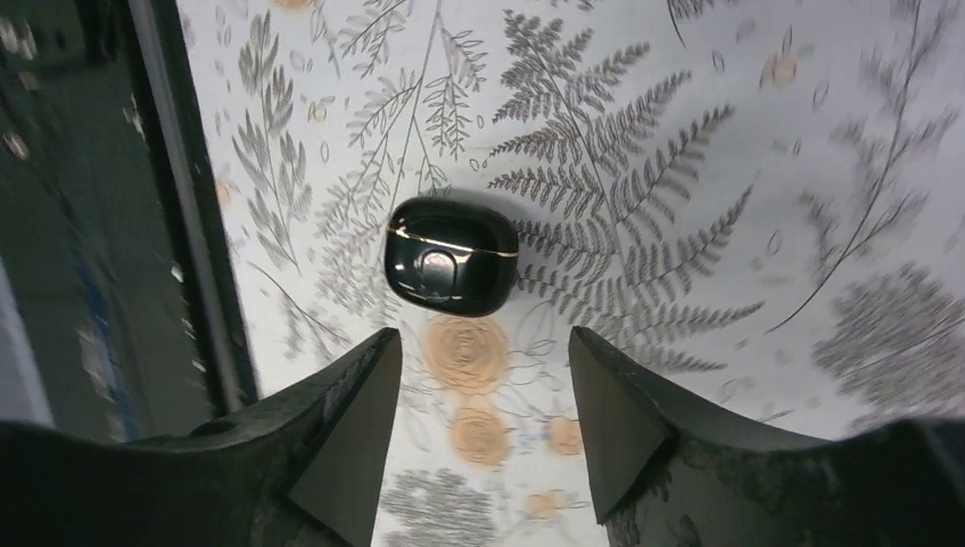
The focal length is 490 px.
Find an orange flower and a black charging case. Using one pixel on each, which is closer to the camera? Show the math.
Orange flower: at (565, 432), depth: about 21.4 cm
Black charging case: at (451, 238), depth: about 18.5 cm
Comparison: 18.5 < 21.4
Closer: black charging case
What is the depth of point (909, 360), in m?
0.175
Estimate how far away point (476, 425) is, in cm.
22.5
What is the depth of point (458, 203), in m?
0.191
